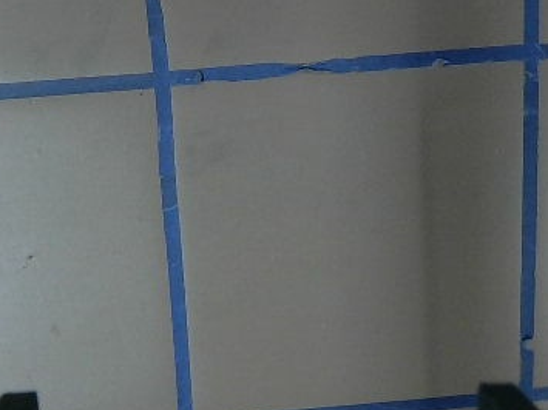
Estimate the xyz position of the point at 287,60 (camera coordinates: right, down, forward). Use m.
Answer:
(0.009, -0.091, 0.452)

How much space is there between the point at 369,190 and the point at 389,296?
0.076 meters

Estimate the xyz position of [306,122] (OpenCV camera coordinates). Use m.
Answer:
(0.021, -0.053, 0.463)

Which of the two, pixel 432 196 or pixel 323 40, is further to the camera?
pixel 432 196

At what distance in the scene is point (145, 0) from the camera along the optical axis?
16.93 inches

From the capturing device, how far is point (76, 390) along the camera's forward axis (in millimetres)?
488

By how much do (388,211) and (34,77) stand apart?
245mm

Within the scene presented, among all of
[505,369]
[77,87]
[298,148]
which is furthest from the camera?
[505,369]

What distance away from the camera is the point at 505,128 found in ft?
1.583

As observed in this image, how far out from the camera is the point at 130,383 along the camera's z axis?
49.2cm

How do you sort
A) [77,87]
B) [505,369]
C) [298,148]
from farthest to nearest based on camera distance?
[505,369] → [298,148] → [77,87]

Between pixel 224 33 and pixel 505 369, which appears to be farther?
pixel 505 369

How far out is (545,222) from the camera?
50.3 cm

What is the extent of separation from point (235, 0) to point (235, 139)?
8.8cm

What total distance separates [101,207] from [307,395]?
0.634 ft

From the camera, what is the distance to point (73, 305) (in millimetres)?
473

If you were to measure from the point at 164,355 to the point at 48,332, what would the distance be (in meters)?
0.079

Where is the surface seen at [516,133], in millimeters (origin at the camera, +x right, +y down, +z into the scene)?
(157, -48, 485)

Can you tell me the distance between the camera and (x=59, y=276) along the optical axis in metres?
0.466

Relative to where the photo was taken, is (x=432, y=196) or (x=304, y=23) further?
(x=432, y=196)

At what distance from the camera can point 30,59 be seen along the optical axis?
429 mm

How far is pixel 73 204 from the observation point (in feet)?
1.495

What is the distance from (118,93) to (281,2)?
11.7 cm
